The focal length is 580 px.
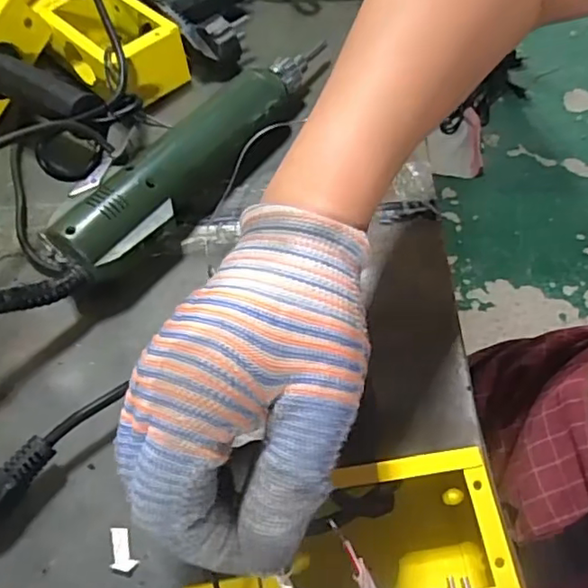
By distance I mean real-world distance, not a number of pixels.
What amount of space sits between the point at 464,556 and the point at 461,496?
0.086 ft

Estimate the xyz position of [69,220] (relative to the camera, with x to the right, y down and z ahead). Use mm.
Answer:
(-123, -39, 327)

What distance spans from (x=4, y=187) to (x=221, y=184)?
0.498 feet

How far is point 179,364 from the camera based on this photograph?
174 mm

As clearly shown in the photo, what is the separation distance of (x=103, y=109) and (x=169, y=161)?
67 millimetres

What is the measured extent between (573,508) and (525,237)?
1.06 m

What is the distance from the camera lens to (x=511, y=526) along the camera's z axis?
0.37 m

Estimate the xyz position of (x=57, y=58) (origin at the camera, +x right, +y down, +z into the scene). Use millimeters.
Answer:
(-184, -181, 472)

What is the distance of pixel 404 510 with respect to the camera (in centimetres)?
26.9

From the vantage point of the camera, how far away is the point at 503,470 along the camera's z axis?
397 mm

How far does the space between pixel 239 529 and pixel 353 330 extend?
74 mm

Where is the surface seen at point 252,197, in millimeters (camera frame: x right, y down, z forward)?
(-27, -62, 392)

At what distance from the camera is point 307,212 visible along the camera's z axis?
19.9 cm

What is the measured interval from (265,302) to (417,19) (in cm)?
14.2

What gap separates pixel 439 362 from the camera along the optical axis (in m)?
0.32

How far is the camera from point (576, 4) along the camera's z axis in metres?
0.29

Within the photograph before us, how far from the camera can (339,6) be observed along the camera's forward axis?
499mm

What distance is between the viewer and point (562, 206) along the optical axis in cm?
135.2
